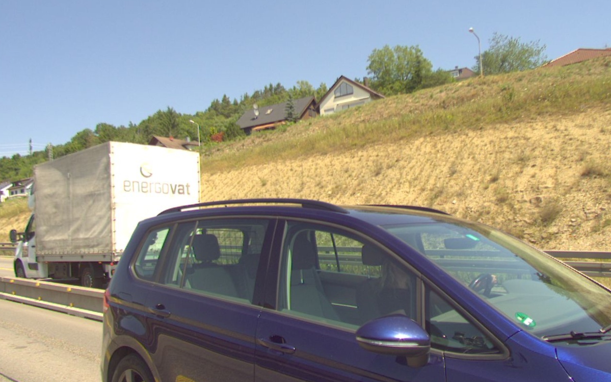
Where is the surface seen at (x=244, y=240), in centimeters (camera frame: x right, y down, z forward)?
(-34, 27, 282)

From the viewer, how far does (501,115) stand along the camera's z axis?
82.5 ft

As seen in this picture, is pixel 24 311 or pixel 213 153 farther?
pixel 213 153

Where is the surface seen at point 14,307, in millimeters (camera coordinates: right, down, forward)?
(-5966, 2330, 10429)

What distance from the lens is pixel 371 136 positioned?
30319 mm

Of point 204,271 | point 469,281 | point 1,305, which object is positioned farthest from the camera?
point 1,305

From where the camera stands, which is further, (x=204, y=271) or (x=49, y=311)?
(x=49, y=311)

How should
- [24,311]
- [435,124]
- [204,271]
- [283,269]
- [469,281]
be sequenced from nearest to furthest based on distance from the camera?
[469,281] → [283,269] → [204,271] → [24,311] → [435,124]

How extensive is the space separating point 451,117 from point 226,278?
24.4 metres

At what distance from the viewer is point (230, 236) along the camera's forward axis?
2.88 m

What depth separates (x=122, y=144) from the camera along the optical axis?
10.5 metres

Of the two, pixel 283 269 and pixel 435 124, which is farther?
pixel 435 124

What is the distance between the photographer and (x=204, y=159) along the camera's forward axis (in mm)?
11717

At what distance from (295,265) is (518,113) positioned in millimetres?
23371

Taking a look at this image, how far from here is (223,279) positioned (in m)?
4.76

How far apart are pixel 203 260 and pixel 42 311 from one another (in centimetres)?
701

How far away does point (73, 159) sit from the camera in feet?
39.6

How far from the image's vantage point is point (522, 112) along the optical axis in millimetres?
24447

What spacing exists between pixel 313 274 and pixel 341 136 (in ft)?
93.4

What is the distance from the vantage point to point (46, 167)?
13037 millimetres

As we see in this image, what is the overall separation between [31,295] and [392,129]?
893 inches

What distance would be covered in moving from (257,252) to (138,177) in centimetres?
828

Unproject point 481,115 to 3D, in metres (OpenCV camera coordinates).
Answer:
(9.07, -3.78, 26.32)
